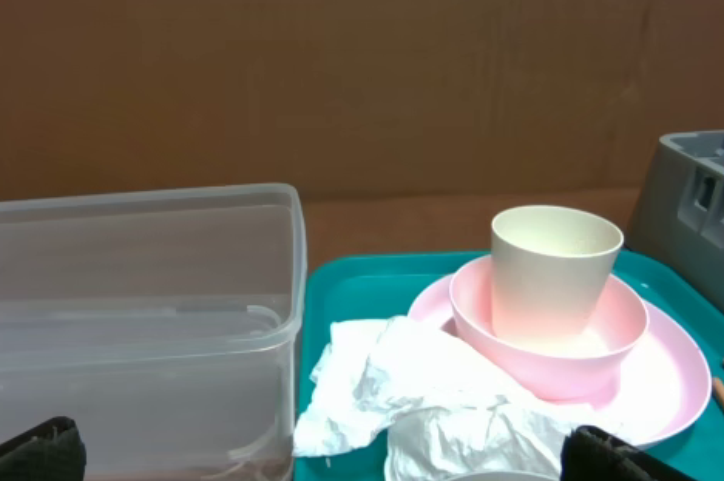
Operator: After spinning the image a half circle, would the pink plate @ (658, 395) lie left or right of centre?
[1] left
[2] right
Robot: 1
Operator: If the hand sits mid-frame, which side of it, right or left, has less room to spare because of the pink plate @ (658, 395)?
[1] left
[2] right
Robot: 2
